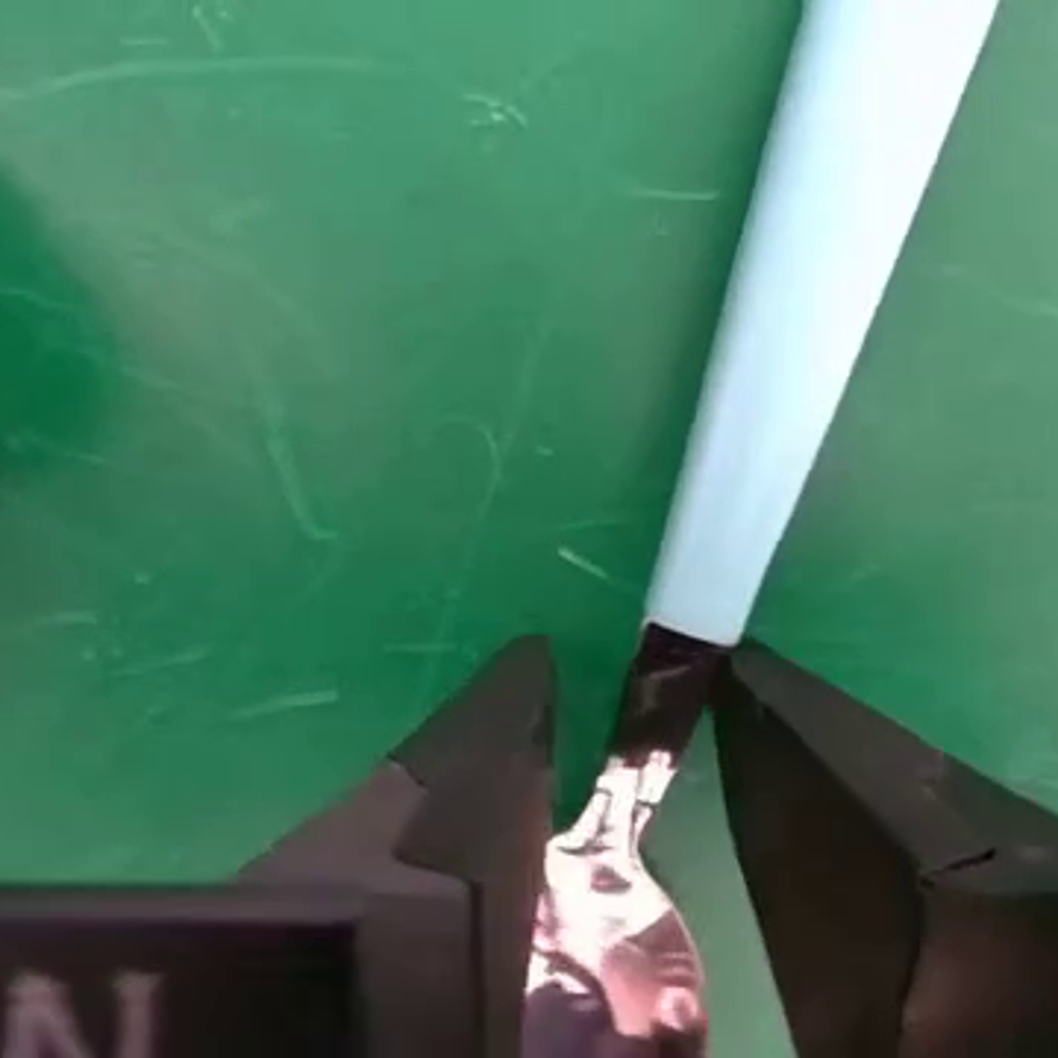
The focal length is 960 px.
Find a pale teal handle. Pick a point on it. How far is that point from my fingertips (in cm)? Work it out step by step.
Where the fingertips would meet: at (654, 690), depth ≈ 10.9 cm
Pale teal handle: at (883, 60), depth ≈ 9.1 cm
Ahead = object depth - fingertip depth = 9.1 - 10.9 = -1.8 cm
Right of the fingertips ≈ 2.0 cm
Down from the fingertips ≈ -6.3 cm
Total distance = √(ahead² + right² + down²) = √((-1.8)² + 2.0² + (-6.3)²) = 6.9 cm
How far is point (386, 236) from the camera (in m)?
0.099
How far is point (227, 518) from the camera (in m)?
0.101
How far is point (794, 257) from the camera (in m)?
0.095
